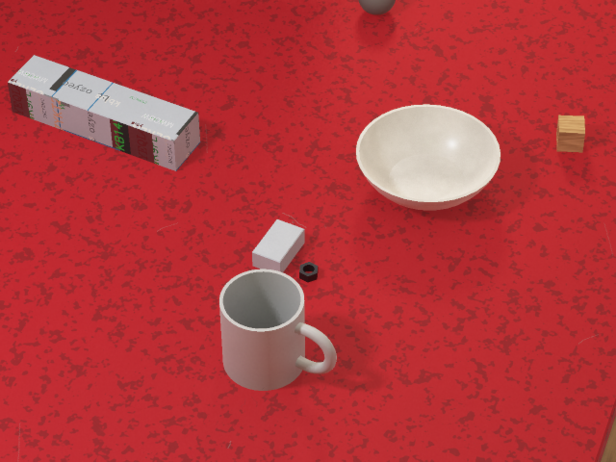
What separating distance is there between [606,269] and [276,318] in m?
0.307

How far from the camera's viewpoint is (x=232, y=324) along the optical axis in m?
1.519

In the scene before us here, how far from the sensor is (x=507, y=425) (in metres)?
1.535

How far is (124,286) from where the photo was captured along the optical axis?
5.420 feet

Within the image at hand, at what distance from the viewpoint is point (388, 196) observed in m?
1.686

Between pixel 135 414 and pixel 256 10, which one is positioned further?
pixel 256 10

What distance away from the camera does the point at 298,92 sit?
72.35 inches

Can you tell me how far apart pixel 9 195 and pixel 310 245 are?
0.292 m

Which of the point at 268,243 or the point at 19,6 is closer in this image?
the point at 268,243

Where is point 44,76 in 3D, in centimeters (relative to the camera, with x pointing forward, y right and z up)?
(179.7, -25.7, 15.1)

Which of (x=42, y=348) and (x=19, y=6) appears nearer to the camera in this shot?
(x=42, y=348)

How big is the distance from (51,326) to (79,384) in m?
0.073

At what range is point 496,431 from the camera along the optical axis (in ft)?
5.024

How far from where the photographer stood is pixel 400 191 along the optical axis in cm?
173.0

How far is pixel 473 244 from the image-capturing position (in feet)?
5.529

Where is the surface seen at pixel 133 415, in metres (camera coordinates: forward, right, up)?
(1.547, -0.147, -0.155)

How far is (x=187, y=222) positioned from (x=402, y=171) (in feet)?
0.695

